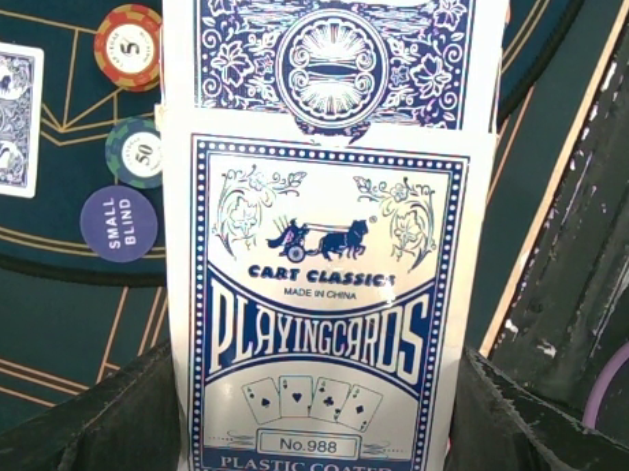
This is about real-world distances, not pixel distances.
Prompt: how far away is the spot at pixel (203, 411) from the spot at pixel (376, 49)
Response: 8.4 cm

Prompt: Let me check the distance from the spot at pixel (408, 178) to the spot at pixel (309, 250).
Response: 2.5 cm

Prompt: Roughly how far is the spot at pixel (203, 258) from the spot at pixel (253, 363) in the actual scene?
Response: 2.5 cm

Prompt: Along the viewing direction, how far away is the spot at pixel (408, 178)?
Response: 11.6 cm

